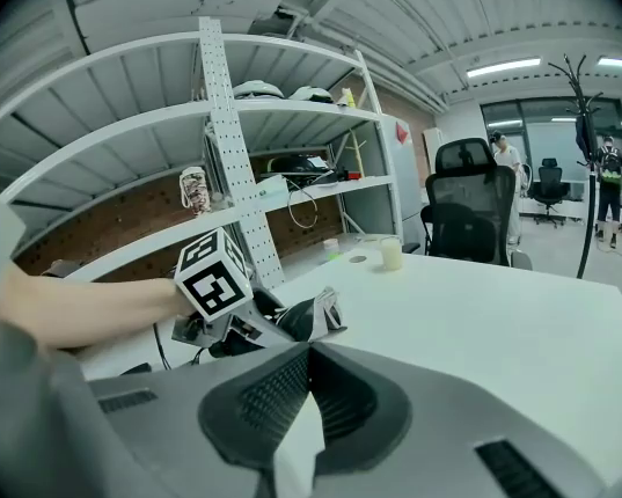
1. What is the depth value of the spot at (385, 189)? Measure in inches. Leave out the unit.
49.0
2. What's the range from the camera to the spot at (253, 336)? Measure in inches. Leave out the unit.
8.5
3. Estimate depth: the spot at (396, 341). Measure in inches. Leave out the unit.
8.8
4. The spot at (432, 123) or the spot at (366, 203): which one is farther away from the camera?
spot at (432, 123)
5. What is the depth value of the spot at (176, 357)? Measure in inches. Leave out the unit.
17.8
